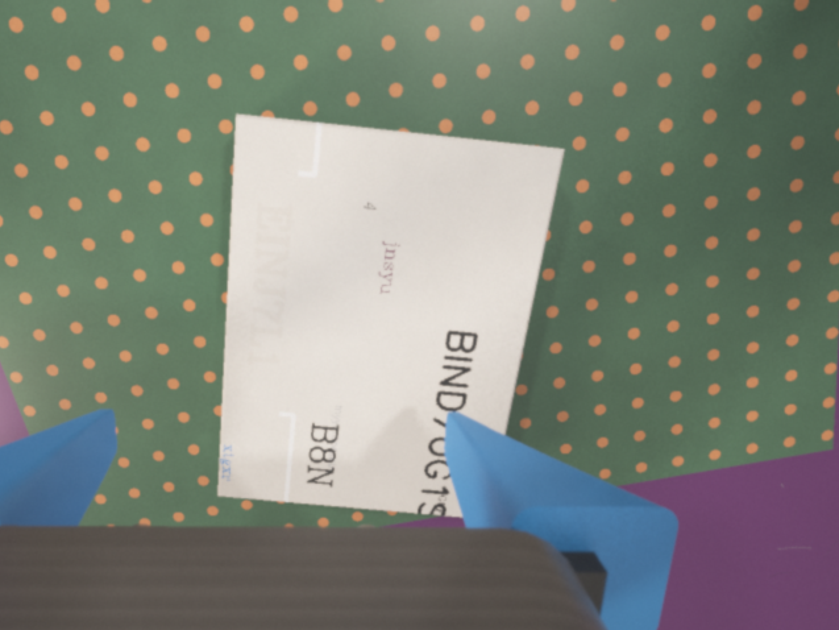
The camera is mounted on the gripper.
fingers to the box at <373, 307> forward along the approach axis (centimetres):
2.6
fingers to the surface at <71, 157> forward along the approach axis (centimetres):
5.3
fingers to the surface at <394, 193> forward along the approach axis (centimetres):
2.5
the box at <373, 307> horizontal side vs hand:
right
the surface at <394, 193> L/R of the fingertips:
right
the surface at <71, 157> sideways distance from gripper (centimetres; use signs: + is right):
-6.5
